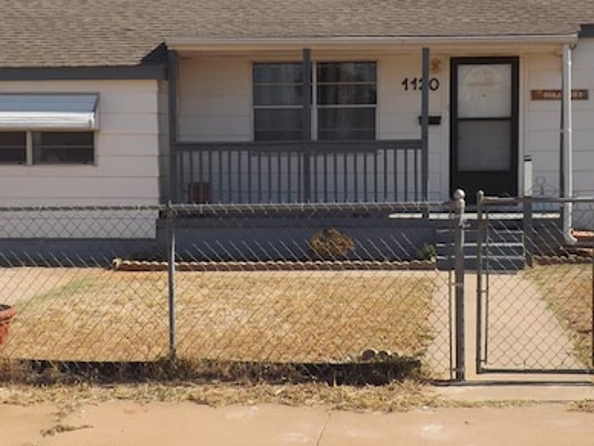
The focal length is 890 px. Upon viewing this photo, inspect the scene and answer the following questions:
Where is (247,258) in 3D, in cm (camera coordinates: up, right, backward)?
(-53, -74, -1346)

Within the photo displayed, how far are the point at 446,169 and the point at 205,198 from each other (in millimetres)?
3857

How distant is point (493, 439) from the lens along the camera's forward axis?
17.3ft

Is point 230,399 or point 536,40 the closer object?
point 230,399

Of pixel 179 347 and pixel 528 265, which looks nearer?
pixel 179 347

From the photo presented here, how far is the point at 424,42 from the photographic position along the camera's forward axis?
42.4 ft

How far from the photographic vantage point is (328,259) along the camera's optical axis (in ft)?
41.9

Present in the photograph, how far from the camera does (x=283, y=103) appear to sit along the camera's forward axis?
47.8ft

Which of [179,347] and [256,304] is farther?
[256,304]

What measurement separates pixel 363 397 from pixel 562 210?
7815 millimetres

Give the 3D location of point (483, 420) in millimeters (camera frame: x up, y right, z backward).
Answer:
(-1249, 1178, -5625)

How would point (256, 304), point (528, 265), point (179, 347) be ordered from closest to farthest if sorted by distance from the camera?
point (179, 347), point (256, 304), point (528, 265)

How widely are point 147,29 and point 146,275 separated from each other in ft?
14.6

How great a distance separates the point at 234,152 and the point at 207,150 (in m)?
0.53

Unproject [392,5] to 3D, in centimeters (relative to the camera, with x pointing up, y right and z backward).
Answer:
(354, 156, -1441)

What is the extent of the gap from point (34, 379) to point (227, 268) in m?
5.81

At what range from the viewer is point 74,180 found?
546 inches

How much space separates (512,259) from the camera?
40.2ft

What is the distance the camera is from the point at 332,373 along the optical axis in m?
6.49

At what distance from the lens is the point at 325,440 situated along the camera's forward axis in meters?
5.34

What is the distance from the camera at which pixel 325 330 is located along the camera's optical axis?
824 centimetres

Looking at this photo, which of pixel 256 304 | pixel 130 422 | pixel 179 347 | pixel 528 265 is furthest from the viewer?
pixel 528 265

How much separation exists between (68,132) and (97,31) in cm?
188
